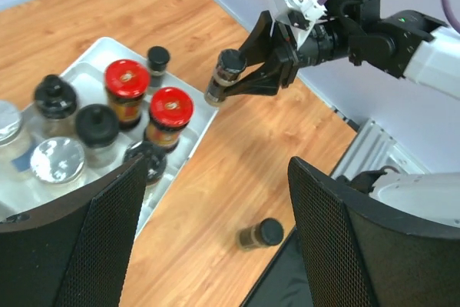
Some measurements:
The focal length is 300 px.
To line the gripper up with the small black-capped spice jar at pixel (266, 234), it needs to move 3 inches right.
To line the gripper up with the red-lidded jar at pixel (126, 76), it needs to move 5 inches left.
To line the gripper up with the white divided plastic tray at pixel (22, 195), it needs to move 12 inches left.
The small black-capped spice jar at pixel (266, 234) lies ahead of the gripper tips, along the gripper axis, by 3 inches.
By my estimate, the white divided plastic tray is 18 inches from the camera.
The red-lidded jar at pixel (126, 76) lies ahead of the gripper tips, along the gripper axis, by 10 inches.
